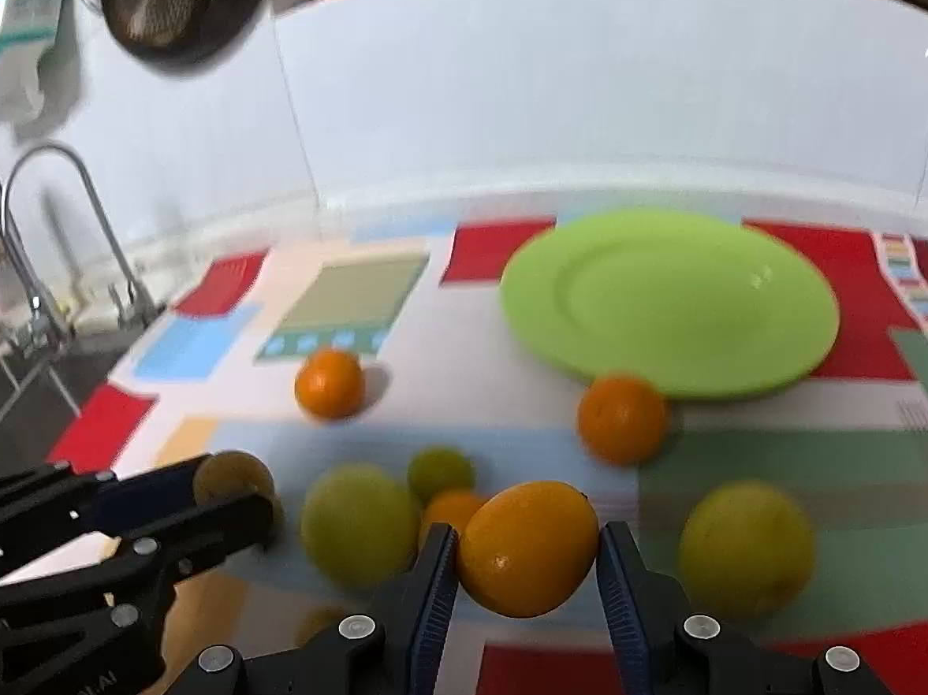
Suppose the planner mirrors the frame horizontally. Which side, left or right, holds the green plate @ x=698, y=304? Left
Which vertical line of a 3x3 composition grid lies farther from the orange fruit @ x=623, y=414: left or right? Left
